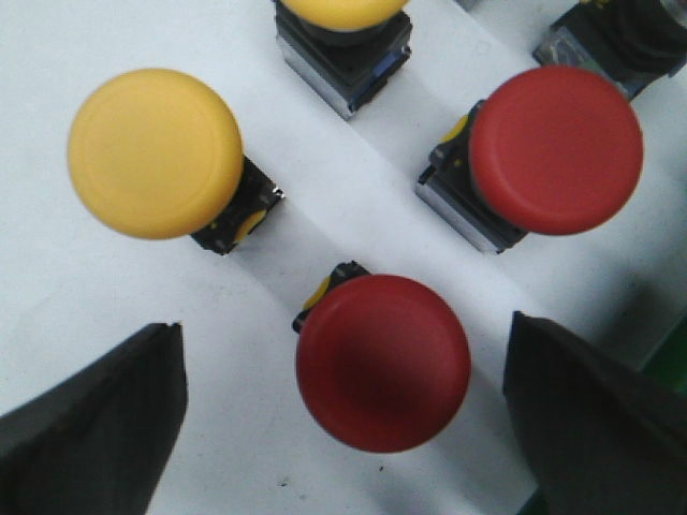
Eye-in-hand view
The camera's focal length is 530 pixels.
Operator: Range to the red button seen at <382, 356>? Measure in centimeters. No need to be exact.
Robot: About 11 cm from the camera.
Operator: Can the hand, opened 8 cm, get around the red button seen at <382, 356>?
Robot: Yes
